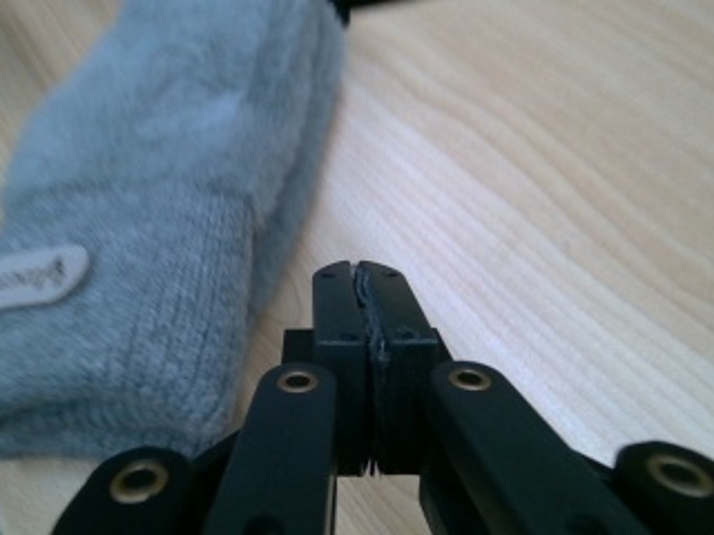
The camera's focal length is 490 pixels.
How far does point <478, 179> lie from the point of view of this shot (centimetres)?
21.2

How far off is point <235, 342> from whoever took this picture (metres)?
0.143

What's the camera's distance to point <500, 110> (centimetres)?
23.0

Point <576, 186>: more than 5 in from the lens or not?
Yep

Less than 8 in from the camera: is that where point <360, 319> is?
Yep

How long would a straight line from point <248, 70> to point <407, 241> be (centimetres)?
8.9

